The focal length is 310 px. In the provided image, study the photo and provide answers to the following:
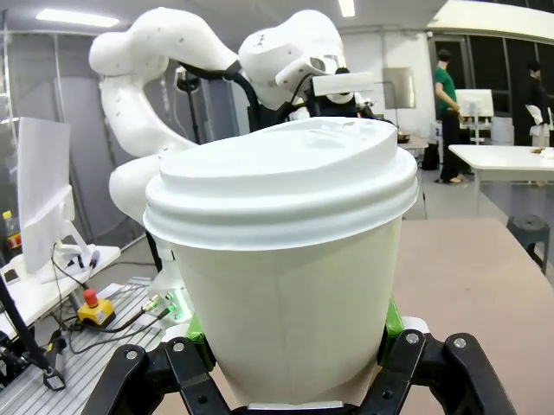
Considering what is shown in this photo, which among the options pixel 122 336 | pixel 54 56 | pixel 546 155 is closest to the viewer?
pixel 122 336

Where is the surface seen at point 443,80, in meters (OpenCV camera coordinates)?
(2.040, -1.650, 3.255)

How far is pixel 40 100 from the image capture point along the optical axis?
7.597 feet

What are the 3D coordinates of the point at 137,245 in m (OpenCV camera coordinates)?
(-1.610, 0.355, 3.371)

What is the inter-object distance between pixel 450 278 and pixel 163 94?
172.22 inches

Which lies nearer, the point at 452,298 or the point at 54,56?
the point at 452,298

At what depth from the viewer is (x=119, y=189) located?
57.8 centimetres

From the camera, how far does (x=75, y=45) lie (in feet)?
8.546

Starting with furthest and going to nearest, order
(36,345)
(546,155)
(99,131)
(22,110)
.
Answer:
(99,131)
(22,110)
(546,155)
(36,345)

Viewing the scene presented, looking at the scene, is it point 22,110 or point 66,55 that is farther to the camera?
point 66,55

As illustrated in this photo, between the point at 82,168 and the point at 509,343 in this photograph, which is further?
the point at 82,168

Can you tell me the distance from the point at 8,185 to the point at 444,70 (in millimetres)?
4906

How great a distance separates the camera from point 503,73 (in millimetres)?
4375

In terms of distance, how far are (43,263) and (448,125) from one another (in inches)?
160.84

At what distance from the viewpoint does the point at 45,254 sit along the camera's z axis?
2.120ft

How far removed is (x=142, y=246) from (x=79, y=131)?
57.89 inches

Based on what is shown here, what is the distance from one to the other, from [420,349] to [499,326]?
393 mm

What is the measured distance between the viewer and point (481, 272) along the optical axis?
0.483 meters

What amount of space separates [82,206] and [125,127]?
293.6 cm

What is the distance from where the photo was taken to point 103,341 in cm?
65.9

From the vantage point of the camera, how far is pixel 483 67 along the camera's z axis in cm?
449.6

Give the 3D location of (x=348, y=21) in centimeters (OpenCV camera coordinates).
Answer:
(119.8, -327.6, 453.2)

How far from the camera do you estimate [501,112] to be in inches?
181.84
